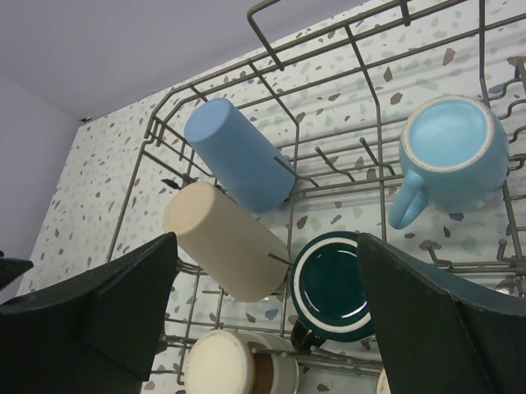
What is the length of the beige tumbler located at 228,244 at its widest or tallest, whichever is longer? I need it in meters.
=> That's around 0.145m.
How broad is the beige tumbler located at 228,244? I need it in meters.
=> Best guess: 0.068m.
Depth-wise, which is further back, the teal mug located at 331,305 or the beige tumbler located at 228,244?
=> The beige tumbler is farther.
